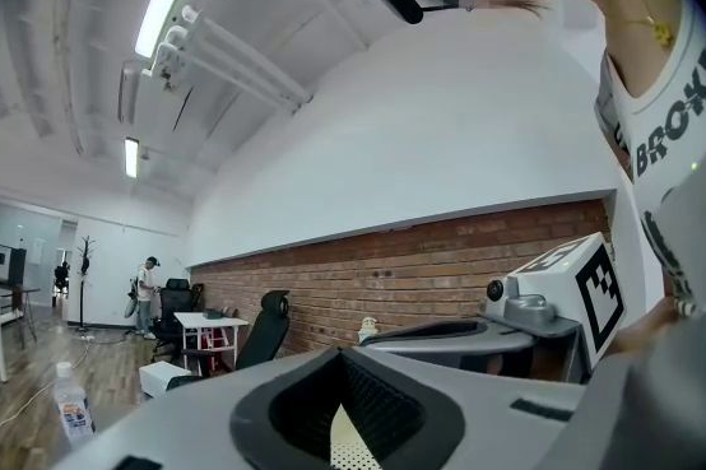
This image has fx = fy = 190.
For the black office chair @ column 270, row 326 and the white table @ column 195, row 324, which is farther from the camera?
The white table.
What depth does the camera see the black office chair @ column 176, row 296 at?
~2406mm.
